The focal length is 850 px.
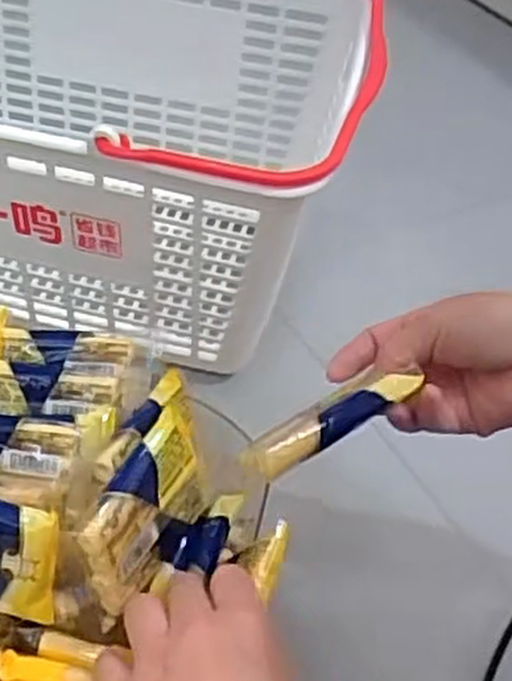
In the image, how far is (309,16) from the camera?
31.62 inches

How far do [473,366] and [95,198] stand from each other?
11.49 inches

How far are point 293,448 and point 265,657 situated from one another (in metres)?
0.107

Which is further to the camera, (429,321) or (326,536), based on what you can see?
(326,536)

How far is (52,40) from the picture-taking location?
882 millimetres

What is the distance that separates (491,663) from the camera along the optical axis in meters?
0.598

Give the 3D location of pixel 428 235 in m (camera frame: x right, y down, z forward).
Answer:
(0.195, -0.121, 0.976)

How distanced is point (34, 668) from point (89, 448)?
4.38 inches

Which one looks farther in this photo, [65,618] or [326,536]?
[326,536]

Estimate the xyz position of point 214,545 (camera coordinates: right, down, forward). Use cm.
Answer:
(-2.4, 11.3, 48.6)

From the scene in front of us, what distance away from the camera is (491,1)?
4.271 ft

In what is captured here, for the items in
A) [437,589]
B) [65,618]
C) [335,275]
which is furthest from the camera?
[335,275]

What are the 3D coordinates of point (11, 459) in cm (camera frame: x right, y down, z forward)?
(-13.2, 6.3, 45.5)

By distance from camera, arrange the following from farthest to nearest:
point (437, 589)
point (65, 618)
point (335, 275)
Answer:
point (335, 275) > point (437, 589) > point (65, 618)

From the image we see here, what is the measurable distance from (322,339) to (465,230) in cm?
21.1

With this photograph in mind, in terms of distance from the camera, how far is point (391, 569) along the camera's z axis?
2.142 feet

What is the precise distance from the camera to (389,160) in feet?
3.327

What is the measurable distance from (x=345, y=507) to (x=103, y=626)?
0.279 meters

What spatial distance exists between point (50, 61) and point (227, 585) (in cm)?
68.4

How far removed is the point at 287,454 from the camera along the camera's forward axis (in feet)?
1.408

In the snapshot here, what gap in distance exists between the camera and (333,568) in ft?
2.140

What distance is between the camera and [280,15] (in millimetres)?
809

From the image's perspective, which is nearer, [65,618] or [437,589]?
[65,618]
